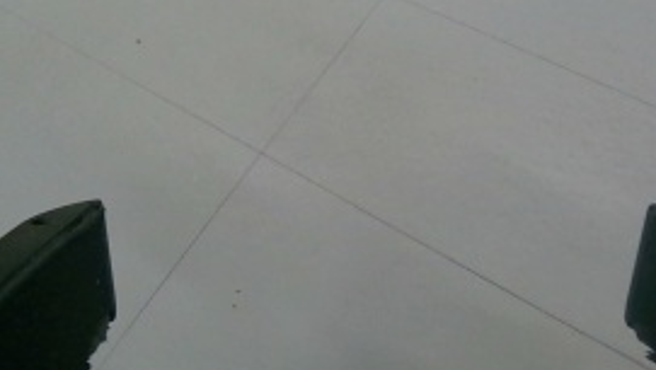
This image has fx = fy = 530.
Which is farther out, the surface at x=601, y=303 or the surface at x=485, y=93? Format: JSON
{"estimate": "surface at x=485, y=93"}
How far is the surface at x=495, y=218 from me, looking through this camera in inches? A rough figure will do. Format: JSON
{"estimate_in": 7}
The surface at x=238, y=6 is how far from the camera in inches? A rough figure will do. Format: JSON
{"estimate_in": 9}
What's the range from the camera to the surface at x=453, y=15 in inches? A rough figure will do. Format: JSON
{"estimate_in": 9}
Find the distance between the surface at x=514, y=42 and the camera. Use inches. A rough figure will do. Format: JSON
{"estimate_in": 8}
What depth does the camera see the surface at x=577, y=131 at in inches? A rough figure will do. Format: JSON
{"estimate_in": 8}
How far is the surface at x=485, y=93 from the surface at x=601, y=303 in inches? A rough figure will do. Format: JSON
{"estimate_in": 3}
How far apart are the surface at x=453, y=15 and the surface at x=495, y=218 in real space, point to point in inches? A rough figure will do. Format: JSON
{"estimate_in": 4}
